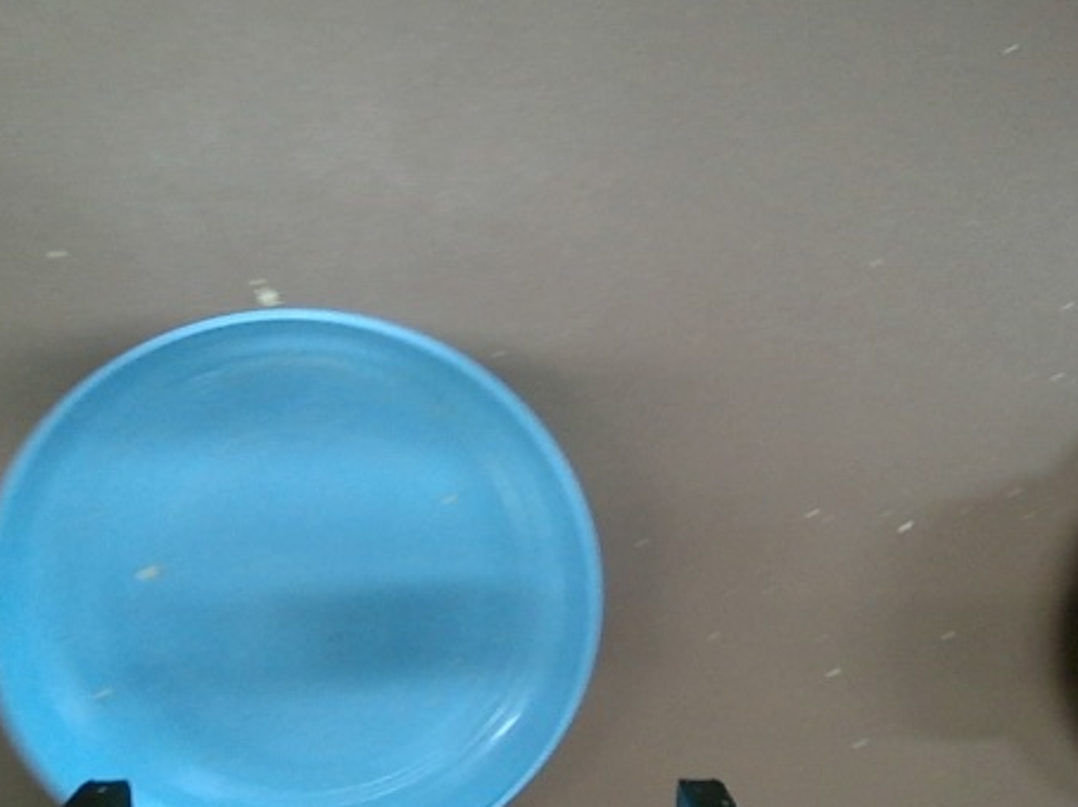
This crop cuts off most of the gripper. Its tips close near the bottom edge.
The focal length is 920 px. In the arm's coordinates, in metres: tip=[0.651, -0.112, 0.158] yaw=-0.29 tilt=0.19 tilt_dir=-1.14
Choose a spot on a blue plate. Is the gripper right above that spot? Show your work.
Blue plate: pixel (293, 561)
Spot straight below the gripper: (379, 531)
Gap right in the image ≈ -0.030 m
Gap up in the image ≈ -0.009 m
Image right, in the arm's axes = (cos(yaw), sin(yaw)) = (cos(-0.29), sin(-0.29)) = (0.958, -0.286)
Image up, in the arm's axes = (-sin(yaw), cos(yaw)) = (0.286, 0.958)
Move = gap right × image right + gap up × image up = -0.030 × (0.958, -0.286) + (-0.009) × (0.286, 0.958) = (-0.031, 0.000) m
Target = tip + move = (0.651, -0.112) + (-0.031, 0.000) = (0.620, -0.112) m
Length of the move = √((-0.031)² + 0.000²) = 0.031 m
Lined up (within 0.02 m)? 0.031 ≥ 0.02, so no
